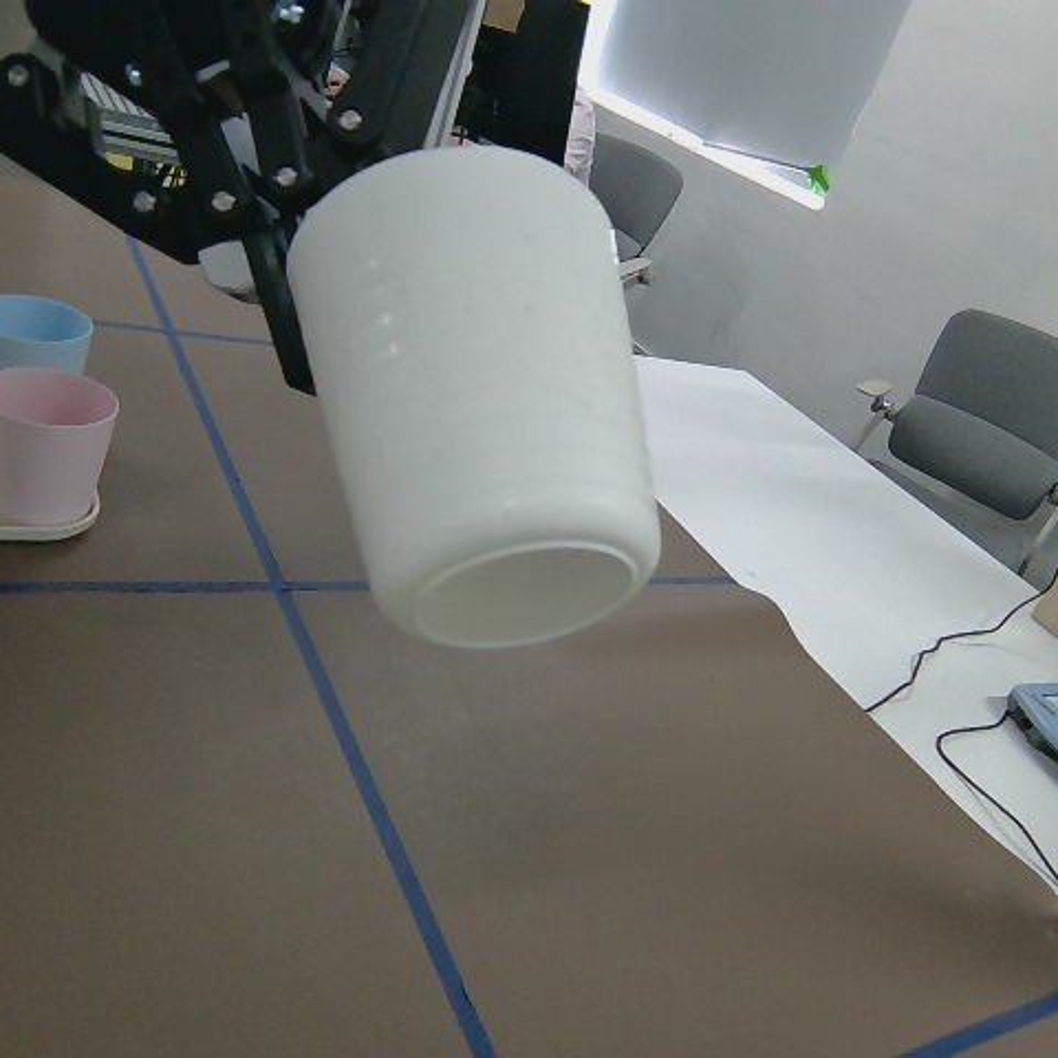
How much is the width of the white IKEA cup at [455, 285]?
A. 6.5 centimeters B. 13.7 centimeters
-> A
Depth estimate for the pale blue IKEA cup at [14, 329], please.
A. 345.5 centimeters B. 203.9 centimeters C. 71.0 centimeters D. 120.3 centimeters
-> C
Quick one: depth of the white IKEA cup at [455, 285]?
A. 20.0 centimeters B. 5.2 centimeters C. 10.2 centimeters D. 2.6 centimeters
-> A
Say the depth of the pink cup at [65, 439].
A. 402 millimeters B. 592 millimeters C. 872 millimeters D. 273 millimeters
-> B
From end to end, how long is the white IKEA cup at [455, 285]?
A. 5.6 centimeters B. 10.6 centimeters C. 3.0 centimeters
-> B
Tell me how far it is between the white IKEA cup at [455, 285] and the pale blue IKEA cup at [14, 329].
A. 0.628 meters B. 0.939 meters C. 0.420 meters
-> A
